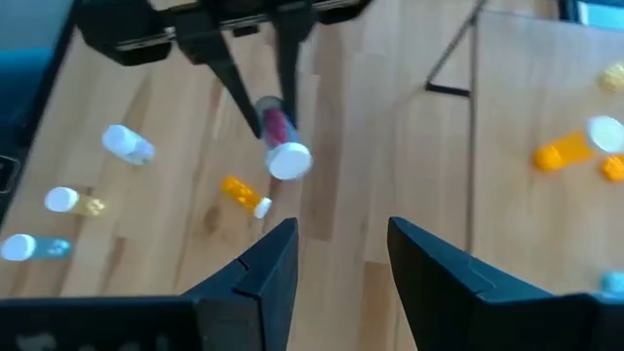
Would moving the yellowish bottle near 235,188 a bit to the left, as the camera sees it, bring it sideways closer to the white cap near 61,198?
yes

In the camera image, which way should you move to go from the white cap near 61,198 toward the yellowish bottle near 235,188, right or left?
right

